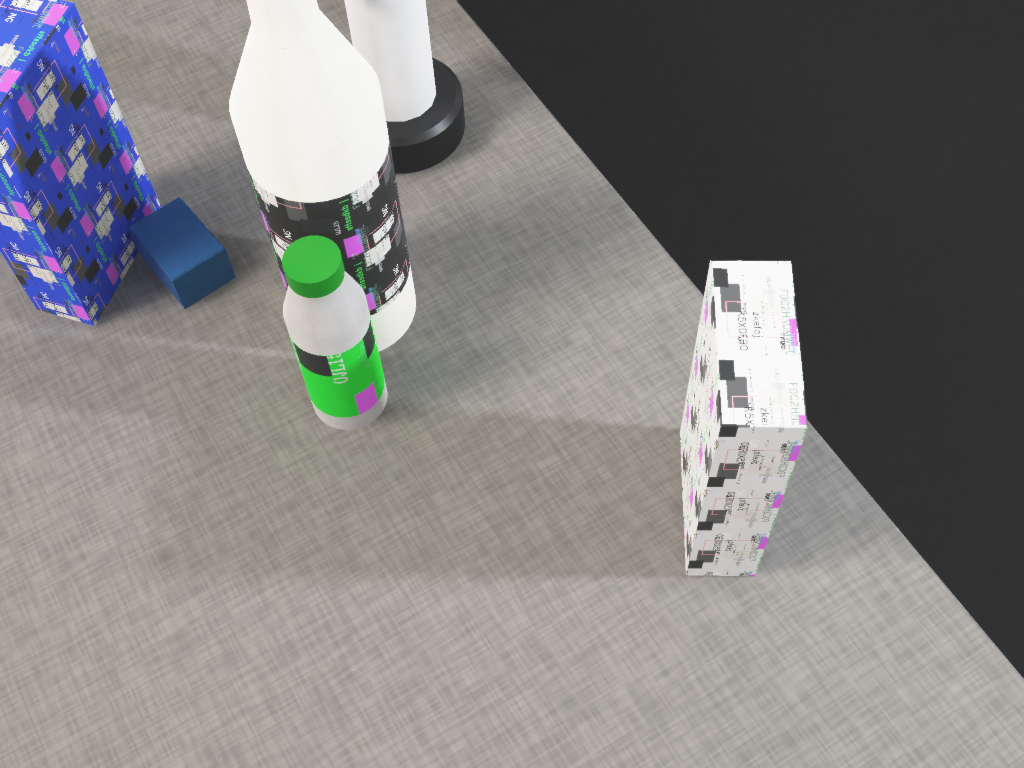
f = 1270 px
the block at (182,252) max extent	6.2cm.
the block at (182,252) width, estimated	4.2cm.
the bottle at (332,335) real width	4.4cm.
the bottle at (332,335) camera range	66.4cm.
